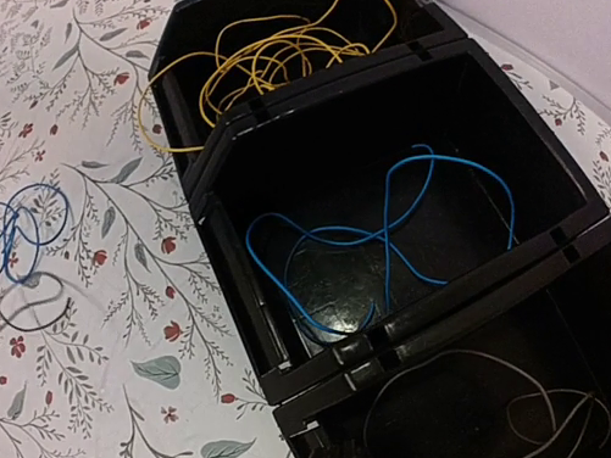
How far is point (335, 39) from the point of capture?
0.29m

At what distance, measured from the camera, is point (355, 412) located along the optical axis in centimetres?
20.3

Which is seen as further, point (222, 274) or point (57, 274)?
point (57, 274)

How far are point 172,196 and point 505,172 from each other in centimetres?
20.8

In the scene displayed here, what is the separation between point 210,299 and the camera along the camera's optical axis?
0.24 m

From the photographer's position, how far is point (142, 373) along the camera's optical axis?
0.23m

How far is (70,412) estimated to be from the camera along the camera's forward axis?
22.1 cm

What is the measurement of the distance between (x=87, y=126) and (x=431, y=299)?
302mm

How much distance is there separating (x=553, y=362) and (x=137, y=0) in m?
0.49

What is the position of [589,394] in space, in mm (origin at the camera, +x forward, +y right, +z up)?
(187, 163, -94)

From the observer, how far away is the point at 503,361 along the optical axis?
0.20m

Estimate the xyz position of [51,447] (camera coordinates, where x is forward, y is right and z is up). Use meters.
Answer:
(0.212, -0.170, -0.140)

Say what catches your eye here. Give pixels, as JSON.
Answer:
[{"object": "thin grey-black cable", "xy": [531, 456]}]

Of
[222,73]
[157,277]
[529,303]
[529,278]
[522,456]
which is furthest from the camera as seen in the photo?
[222,73]

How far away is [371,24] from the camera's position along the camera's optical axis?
0.28 meters

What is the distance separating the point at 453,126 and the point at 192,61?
0.18m

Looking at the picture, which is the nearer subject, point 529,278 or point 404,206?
point 529,278

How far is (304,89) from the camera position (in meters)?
0.19
